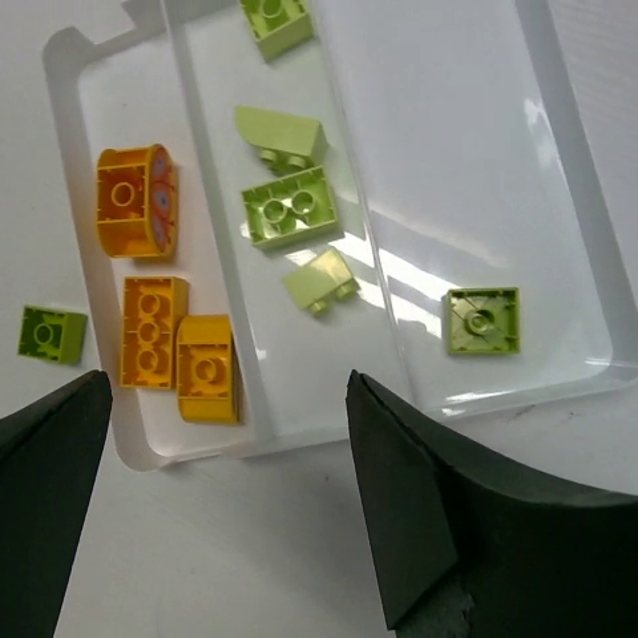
> Taking the top-left corner as the origin, which would have the maximum y pixel coordinate, the yellow-orange lego located at <136, 178> or the lime green lego located at <53, 332>?
(1) the lime green lego
(2) the yellow-orange lego
(1)
> From the camera's view, does the lime green lego located at <53, 332> add to the count of things on the gripper's left side?
(1) yes
(2) no
(1)
> Relative to the lime green lego located at <53, 332>, is steering to the right a move toward or away from it?
(1) toward
(2) away from
(2)
